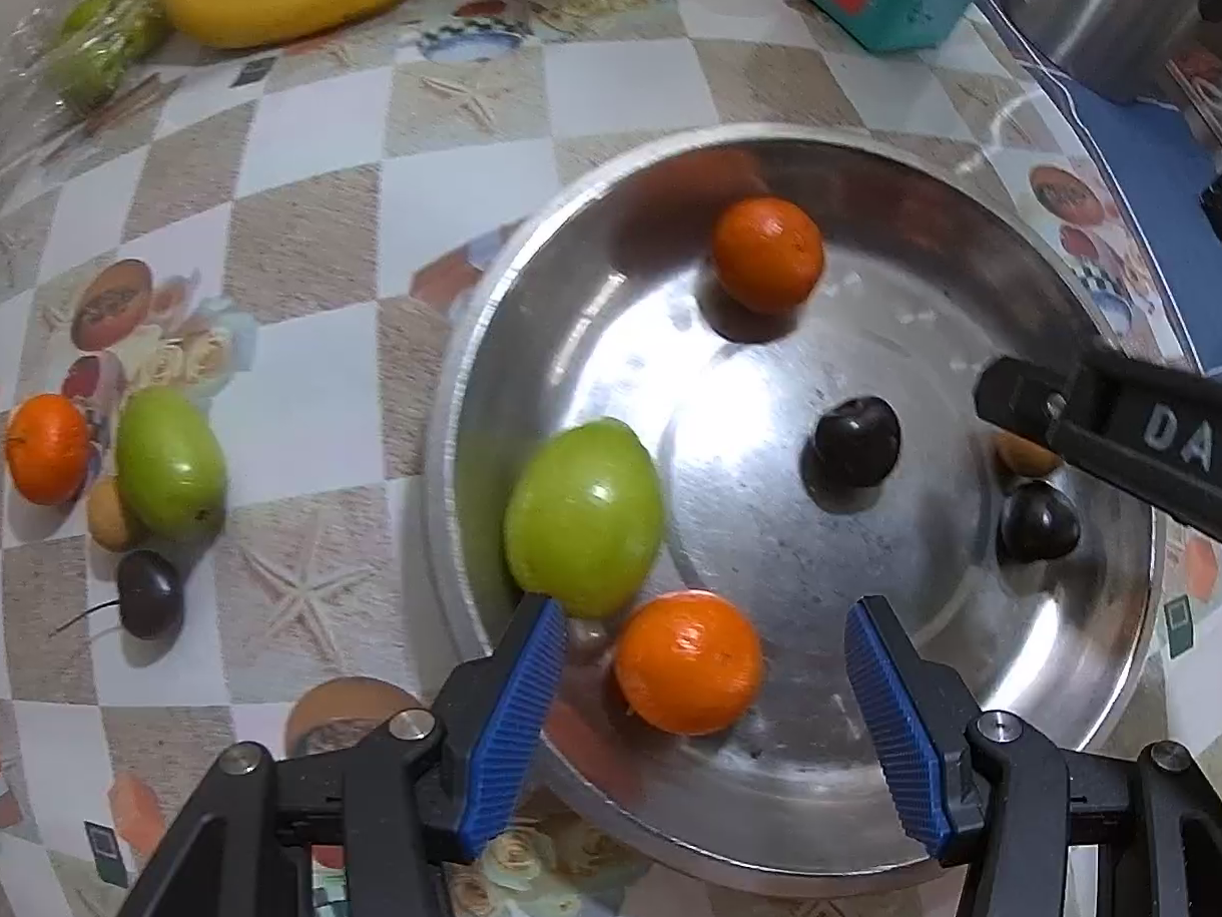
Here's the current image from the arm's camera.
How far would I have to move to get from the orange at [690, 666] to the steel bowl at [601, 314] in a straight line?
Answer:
106 millimetres.
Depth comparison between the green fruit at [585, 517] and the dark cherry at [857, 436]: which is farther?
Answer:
The dark cherry.
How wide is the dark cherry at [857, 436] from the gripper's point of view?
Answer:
26 millimetres.
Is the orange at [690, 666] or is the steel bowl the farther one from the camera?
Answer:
The steel bowl.
